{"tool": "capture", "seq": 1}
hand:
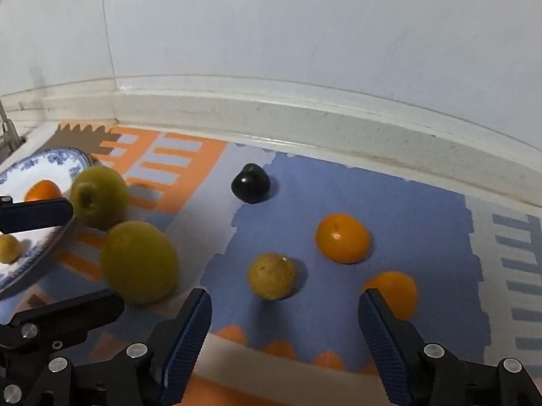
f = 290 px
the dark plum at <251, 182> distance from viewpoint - 22 centimeters
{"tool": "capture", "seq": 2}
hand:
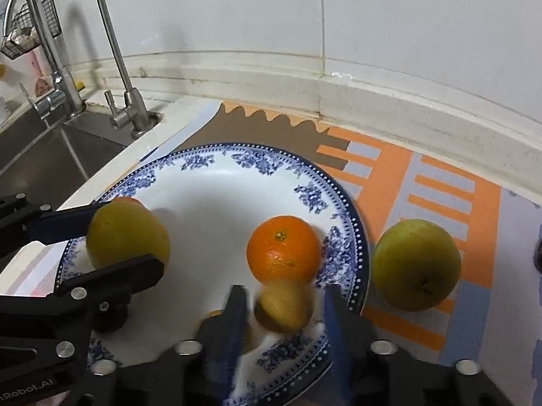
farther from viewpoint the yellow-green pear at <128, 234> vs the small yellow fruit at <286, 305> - the yellow-green pear
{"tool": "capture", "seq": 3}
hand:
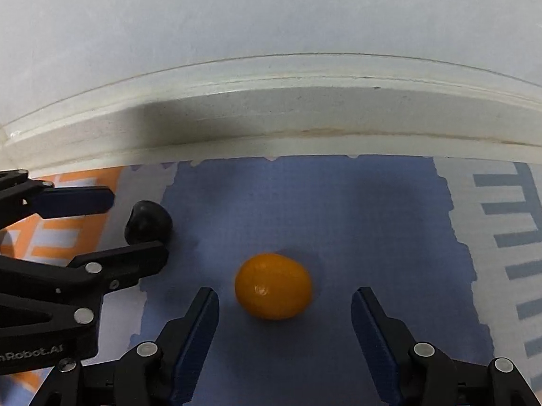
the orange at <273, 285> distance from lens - 12 centimeters
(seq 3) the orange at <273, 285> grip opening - 4 centimeters
